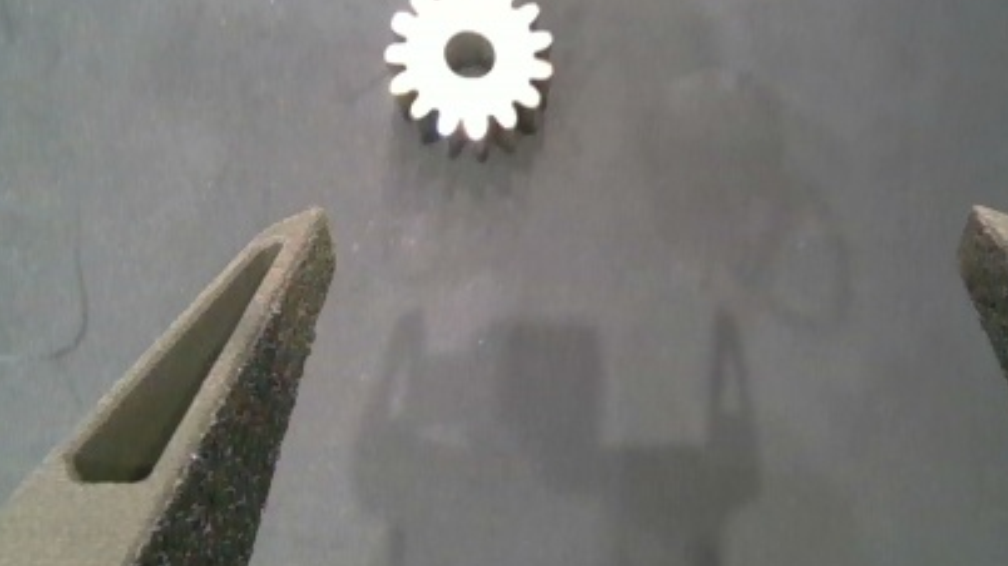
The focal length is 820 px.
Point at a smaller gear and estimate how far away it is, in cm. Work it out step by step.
Location: (472, 66)
Endpoints: (384, 57), (542, 57)
Span in the image = 542 - 384 = 158 px
Physical span: about 4.8 cm
Distance from the camera = focal length * physical span / span in the image = 820 * 4.8 / 158 = 24.9 cm
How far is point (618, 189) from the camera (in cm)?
27.7
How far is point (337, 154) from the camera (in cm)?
26.8
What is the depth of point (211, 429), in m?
0.084
